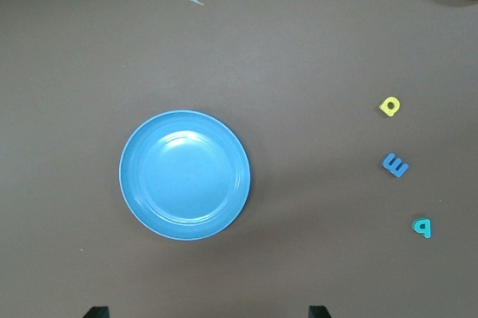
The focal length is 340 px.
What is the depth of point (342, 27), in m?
0.48
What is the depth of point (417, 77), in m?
0.49
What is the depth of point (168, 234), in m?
0.53
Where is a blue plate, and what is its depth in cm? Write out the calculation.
Location: (185, 167)
Endpoints: (119, 175), (249, 175)
Span in pixels = 249 - 119 = 130 px
Actual span ≈ 19.7 cm
Distance from the camera = focal length * actual span / span in pixels = 340 * 19.7 / 130 = 51.5 cm
